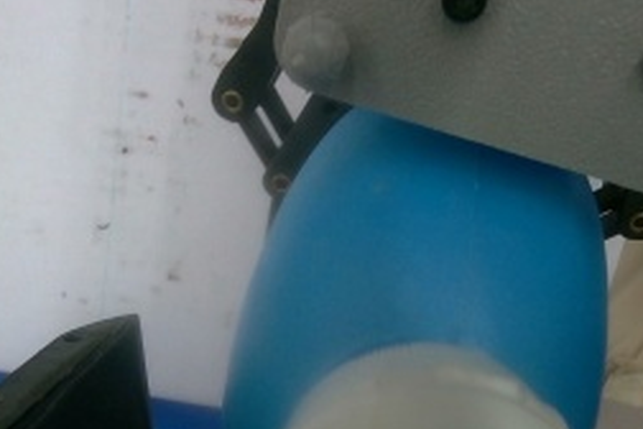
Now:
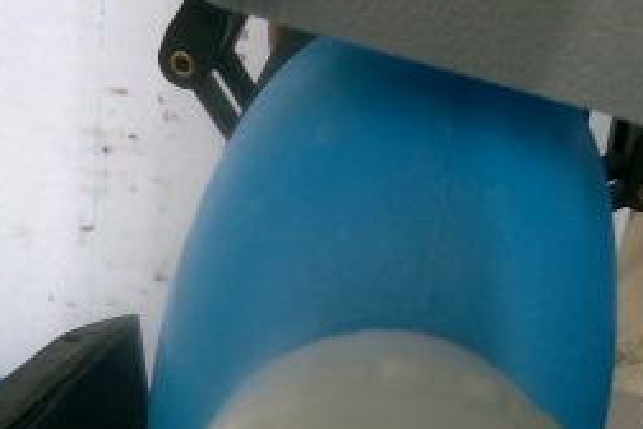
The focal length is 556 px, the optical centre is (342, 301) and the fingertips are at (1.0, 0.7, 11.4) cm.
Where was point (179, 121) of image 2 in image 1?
[198, 125]
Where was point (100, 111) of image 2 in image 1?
[121, 112]
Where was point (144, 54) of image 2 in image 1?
[166, 59]
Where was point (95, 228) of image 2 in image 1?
[111, 226]
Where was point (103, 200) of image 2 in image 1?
[120, 199]
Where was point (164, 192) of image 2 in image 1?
[181, 194]
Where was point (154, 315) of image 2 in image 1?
[164, 316]
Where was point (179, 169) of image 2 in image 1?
[197, 172]
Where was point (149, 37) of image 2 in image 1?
[172, 43]
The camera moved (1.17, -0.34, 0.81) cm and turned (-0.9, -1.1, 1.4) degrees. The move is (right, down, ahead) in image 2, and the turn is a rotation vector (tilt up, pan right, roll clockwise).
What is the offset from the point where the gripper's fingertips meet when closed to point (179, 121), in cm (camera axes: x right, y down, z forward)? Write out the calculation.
In image 1: (198, 125)
Lens distortion: small
With the camera's turn undone = (198, 125) rotated by (0.9, 1.1, -1.4) degrees = (204, 120)
Parallax in x = 204 - 179 = 25 px
Pixels from centre = 204 - 342 = -138 px
Depth = (focal length * move right - pixels from centre * move ahead) / parallax = (556 * 1.17 - (-138) * 0.81) / 25 = (650.52 - (-111.78)) / 25 = 762.3 / 25 = 30.5 cm
Right of the camera = (x - centre x) * depth / focal length = (179 - 342) * 30.5 / 556 = -8.9 cm
Down from the camera = (y - centre y) * depth / focal length = (121 - 301) * 30.5 / 556 = -9.9 cm
From the fingertips = (right, down, depth) - fingertips = (-8.9, -9.9, 30.5) - (1.0, 0.7, 11.4) = (-9.9, -10.6, 19.1) cm
Would closing now pinch that exact spot? no
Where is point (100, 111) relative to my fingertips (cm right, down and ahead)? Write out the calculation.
In image 1: (121, 112)
Lens distortion: small
With the camera's turn undone = (121, 112) rotated by (0.9, 1.1, -1.4) degrees = (127, 109)
Parallax in x = 127 - 100 = 27 px
Pixels from centre = 127 - 342 = -215 px
Depth = (focal length * move right - pixels from centre * move ahead) / parallax = (556 * 1.17 - (-215) * 0.81) / 27 = (650.52 - (-174.15)) / 27 = 824.67 / 27 = 30.5 cm
Right of the camera ≈ -13.4 cm
Down from the camera ≈ -10.6 cm
From the fingertips = (right, down, depth) - fingertips = (-13.4, -10.6, 30.5) - (1.0, 0.7, 11.4) = (-14.4, -11.3, 19.1) cm
Would closing now pinch that exact spot? no
